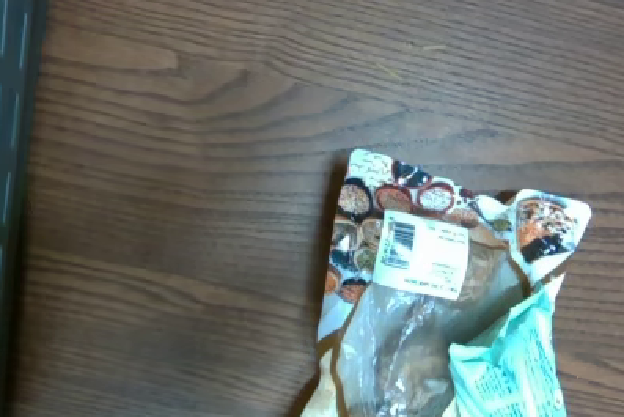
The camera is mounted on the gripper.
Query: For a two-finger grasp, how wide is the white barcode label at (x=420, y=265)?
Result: Around 0.049 metres.
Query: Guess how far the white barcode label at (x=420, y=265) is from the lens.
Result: Around 0.275 metres.
